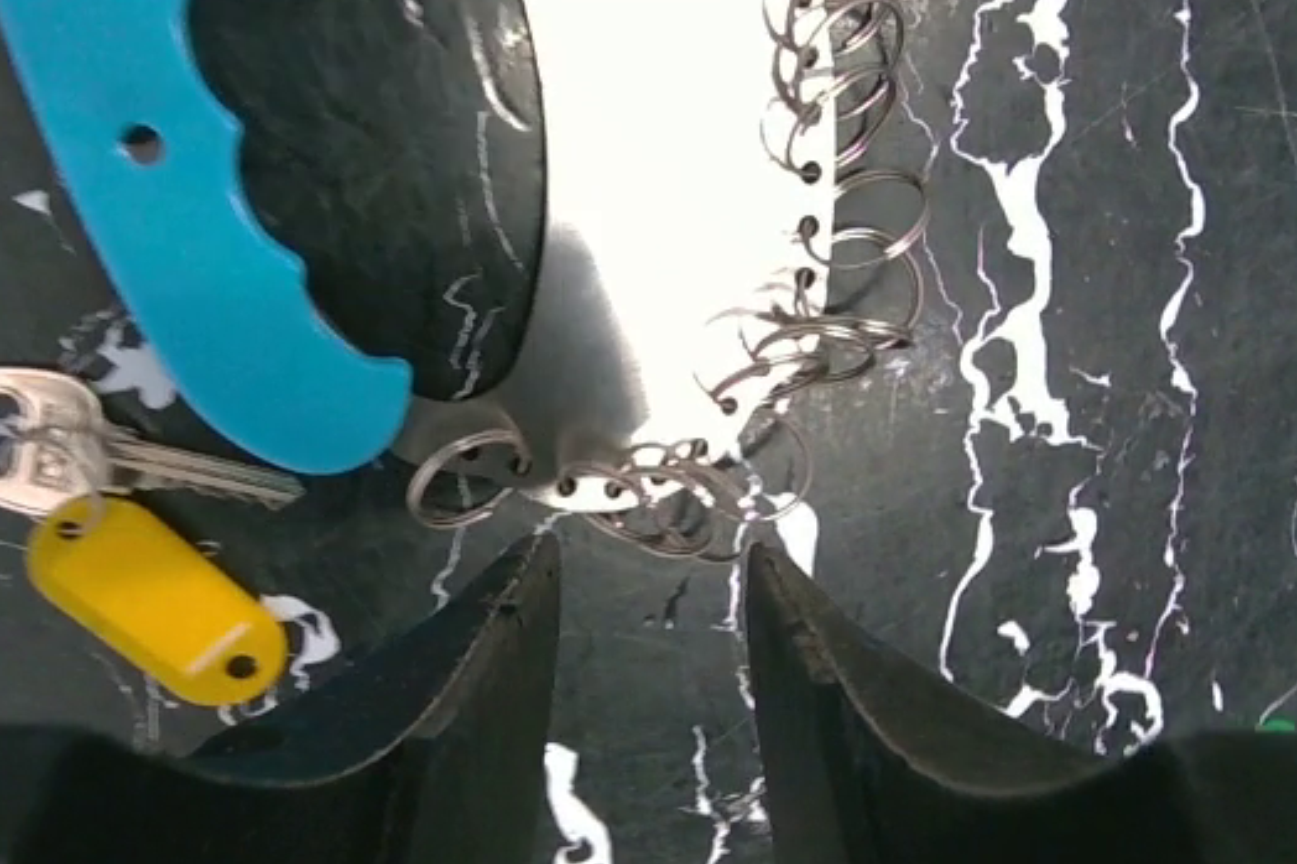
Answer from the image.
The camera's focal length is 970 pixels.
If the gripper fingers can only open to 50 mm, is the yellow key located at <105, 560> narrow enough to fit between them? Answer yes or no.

yes

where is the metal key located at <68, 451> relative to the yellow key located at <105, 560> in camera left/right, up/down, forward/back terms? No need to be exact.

3 mm left, then 19 mm up, then 5 mm back

